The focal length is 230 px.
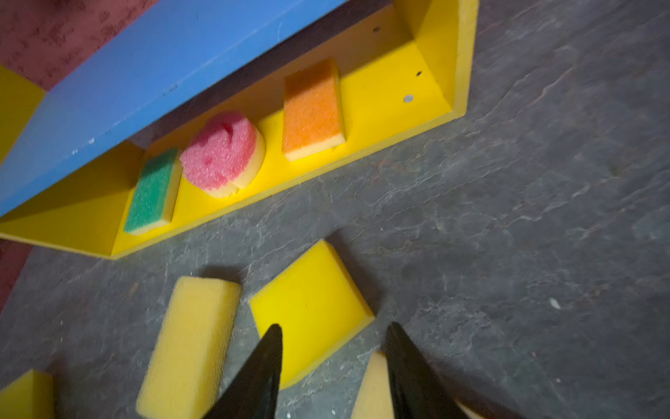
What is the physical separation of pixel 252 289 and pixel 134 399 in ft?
0.555

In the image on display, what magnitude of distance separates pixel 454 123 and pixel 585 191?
0.105m

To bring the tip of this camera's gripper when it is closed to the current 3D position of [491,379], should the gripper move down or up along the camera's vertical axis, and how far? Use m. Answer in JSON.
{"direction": "down", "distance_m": 0.052}

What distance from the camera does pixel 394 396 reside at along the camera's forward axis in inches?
3.23

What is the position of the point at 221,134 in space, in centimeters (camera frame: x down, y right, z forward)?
(-7.8, -13.1, 28.5)

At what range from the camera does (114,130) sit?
17.7 cm

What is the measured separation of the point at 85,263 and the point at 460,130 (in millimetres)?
581

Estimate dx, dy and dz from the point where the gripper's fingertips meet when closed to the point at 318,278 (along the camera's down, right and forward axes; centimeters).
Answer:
(0.6, -0.8, 9.6)

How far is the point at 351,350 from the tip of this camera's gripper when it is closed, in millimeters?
107

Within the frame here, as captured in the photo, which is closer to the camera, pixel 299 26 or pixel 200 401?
pixel 299 26

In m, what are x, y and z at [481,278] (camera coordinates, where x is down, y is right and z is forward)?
(0.050, 0.109, 0.169)

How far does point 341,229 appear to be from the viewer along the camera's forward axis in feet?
0.749

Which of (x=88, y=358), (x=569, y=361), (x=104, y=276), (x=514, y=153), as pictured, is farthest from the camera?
(x=104, y=276)

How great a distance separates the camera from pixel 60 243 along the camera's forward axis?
0.305m

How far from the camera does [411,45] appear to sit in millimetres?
267

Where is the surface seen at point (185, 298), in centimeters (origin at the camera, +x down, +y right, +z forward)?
(9.1, -14.7, 23.9)

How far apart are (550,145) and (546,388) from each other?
15.8cm

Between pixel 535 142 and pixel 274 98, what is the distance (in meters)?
0.300

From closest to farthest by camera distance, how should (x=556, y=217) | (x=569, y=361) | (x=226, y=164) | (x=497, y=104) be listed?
(x=569, y=361), (x=556, y=217), (x=497, y=104), (x=226, y=164)

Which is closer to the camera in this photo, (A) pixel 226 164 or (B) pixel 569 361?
(B) pixel 569 361

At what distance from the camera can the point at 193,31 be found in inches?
7.21

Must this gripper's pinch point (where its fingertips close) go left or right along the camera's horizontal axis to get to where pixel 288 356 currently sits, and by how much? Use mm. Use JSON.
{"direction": "left", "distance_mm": 29}

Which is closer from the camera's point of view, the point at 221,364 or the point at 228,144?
the point at 221,364

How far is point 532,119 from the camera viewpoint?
0.196 m

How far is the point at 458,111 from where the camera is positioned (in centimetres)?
21.7

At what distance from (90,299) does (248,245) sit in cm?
28.8

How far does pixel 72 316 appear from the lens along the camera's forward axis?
35.0cm
